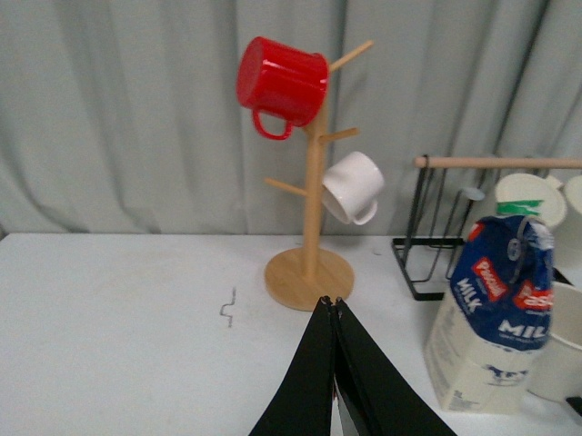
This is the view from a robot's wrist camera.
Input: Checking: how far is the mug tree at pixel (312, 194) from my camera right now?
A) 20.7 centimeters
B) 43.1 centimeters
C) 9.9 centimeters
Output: B) 43.1 centimeters
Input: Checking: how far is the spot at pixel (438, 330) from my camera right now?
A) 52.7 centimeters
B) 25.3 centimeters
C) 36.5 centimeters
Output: C) 36.5 centimeters
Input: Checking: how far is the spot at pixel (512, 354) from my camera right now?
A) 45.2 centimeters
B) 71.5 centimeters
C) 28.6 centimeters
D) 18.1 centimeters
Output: C) 28.6 centimeters
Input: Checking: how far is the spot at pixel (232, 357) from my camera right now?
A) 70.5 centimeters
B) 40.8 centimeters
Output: B) 40.8 centimeters
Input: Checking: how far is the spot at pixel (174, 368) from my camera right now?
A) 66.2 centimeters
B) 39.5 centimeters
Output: B) 39.5 centimeters
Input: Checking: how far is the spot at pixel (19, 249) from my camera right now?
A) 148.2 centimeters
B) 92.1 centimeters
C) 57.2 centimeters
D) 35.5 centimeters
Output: C) 57.2 centimeters
